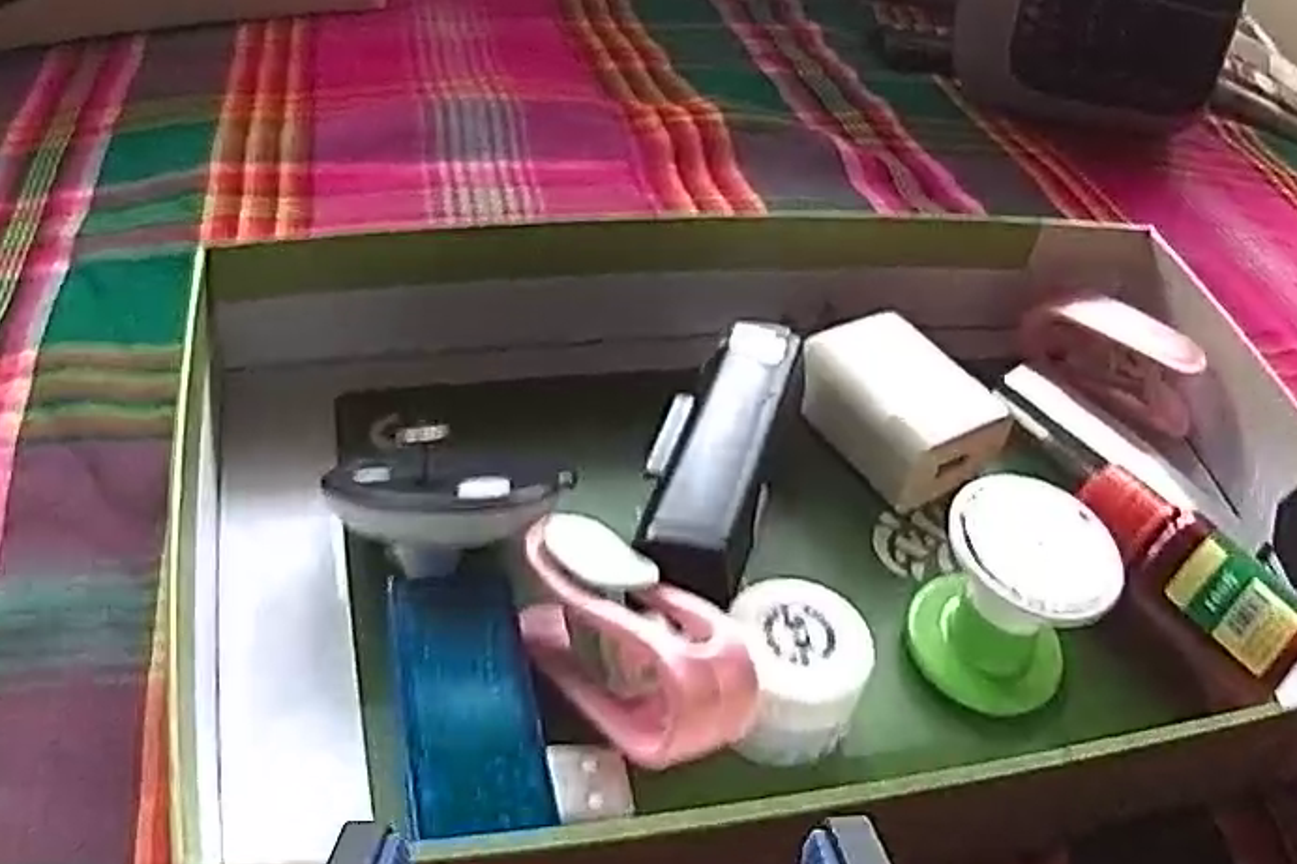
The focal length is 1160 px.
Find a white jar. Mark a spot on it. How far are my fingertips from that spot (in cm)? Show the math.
Where the fingertips would meet: at (595, 855), depth ~ 13.1 cm
White jar: at (799, 670), depth ~ 18.9 cm
Ahead = object depth - fingertip depth = 18.9 - 13.1 = 5.8 cm
Right of the fingertips ~ 3.4 cm
Down from the fingertips ~ -1.6 cm
Distance = sqrt(ahead**2 + right**2 + down**2) = sqrt(5.8**2 + 3.4**2 + (-1.6)**2) = 6.9 cm
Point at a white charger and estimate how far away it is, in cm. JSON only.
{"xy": [902, 407], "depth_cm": 23.4}
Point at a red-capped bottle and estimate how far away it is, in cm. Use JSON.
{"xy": [1202, 566], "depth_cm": 20.2}
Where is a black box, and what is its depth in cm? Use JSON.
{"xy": [724, 454], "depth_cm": 21.1}
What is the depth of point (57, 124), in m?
0.336
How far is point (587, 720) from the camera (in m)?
0.199
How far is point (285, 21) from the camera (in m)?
0.398
